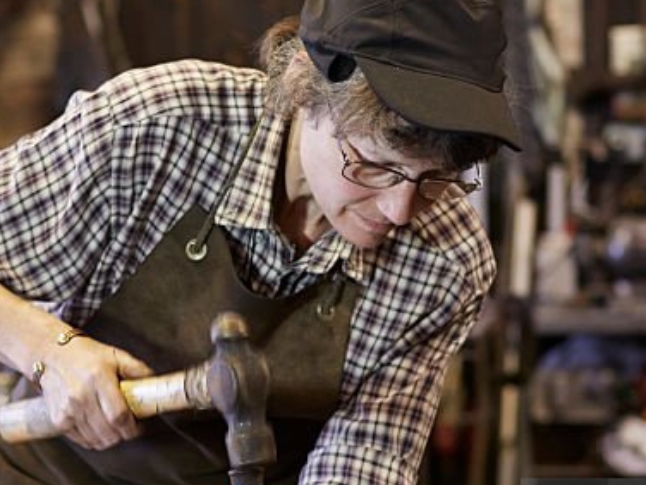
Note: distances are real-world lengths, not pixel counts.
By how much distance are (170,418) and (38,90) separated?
4.55 m

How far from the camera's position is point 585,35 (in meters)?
6.18

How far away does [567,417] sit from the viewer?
5.62 meters

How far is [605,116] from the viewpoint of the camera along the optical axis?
6.20 meters

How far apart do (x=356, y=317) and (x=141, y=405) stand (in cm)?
34

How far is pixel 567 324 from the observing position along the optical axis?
217 inches

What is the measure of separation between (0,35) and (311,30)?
4.88 meters

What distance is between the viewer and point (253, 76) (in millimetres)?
2476

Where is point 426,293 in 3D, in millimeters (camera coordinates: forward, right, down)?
(2422, 137, 67)

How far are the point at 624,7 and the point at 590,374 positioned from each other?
1.35m

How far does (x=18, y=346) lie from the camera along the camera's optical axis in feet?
7.71

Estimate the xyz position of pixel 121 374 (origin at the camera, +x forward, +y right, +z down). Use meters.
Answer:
(2.28, -0.25, 0.16)

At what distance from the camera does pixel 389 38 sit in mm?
2069

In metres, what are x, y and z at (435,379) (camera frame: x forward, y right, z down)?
(2.50, 0.15, 0.19)

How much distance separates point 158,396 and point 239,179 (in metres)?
0.35

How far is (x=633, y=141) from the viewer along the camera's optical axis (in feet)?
20.1

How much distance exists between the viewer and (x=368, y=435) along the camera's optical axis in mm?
2401

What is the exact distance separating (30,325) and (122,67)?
4.23 meters
